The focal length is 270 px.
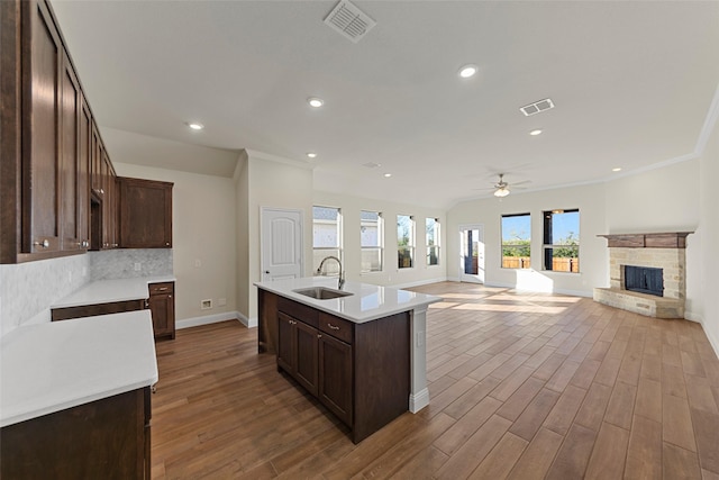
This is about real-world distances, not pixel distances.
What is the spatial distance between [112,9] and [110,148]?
2824mm

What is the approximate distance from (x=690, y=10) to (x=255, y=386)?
439 cm

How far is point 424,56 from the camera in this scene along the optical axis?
214cm

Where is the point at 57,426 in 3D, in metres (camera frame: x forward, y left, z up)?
(0.94, 1.05, -0.65)

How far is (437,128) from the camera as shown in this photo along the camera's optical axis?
139 inches

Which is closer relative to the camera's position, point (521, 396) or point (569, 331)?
point (521, 396)

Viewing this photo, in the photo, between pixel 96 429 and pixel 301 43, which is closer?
pixel 96 429

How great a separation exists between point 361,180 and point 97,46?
4787 mm

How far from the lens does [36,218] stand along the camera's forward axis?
959mm

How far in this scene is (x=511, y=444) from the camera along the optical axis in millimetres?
1888

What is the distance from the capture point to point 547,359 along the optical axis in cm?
321

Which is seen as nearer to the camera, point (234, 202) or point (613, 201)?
point (234, 202)

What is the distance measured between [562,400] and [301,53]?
3649mm

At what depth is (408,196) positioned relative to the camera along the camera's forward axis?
7.87 meters

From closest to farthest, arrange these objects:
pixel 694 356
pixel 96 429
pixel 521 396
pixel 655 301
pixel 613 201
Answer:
pixel 96 429 → pixel 521 396 → pixel 694 356 → pixel 655 301 → pixel 613 201

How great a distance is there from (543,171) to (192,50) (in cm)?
616

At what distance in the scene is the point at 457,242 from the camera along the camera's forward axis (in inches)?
364

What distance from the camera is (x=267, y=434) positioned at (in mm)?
2008

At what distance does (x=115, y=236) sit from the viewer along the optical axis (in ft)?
11.6

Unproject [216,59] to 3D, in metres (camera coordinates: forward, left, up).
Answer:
(2.19, 1.16, 1.46)

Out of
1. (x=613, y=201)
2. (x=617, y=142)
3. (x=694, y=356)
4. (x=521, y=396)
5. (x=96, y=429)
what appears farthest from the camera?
(x=613, y=201)

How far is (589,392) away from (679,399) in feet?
2.30

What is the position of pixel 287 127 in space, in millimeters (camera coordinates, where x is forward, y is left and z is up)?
(3471, 927, 1437)
